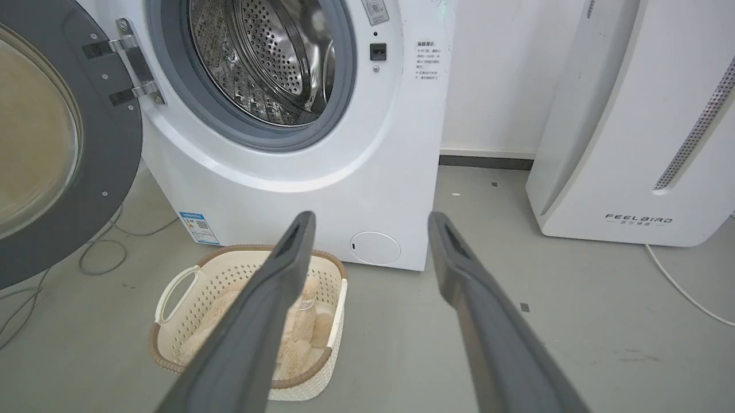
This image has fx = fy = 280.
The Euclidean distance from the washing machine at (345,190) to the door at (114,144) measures 39.2 cm.
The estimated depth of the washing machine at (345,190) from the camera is 53.0 cm.
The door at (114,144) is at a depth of 45.1 cm.
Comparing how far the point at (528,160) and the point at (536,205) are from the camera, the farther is the point at (528,160).
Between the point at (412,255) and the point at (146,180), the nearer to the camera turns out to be the point at (412,255).
